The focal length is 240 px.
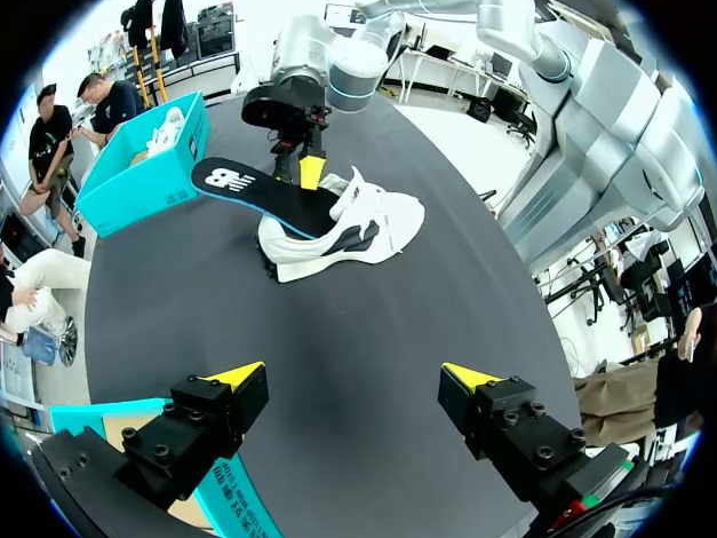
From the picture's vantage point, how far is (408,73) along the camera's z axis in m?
2.57

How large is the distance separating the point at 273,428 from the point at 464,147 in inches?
109.90

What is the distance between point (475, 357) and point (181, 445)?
1.349 ft

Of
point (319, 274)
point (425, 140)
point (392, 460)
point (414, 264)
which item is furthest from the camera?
point (425, 140)

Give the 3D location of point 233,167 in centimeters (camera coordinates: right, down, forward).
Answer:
(-14.5, -12.0, 23.8)

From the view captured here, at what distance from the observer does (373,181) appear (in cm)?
50.8

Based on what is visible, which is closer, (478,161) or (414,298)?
(414,298)

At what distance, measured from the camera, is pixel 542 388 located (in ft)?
1.10

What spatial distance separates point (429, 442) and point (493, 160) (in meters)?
2.81

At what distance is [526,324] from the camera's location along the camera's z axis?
0.40m

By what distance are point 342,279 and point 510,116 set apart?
16.265 ft

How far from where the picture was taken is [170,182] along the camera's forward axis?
34.7cm

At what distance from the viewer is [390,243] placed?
0.39 m

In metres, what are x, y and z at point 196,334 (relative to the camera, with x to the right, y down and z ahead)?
(-0.247, 0.099, 0.298)

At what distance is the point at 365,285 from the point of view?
38.4cm

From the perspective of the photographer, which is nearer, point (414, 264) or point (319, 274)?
point (319, 274)

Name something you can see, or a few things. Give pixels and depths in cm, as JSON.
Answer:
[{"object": "shoe", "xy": [357, 224], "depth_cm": 34.1}]

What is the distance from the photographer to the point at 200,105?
444 mm
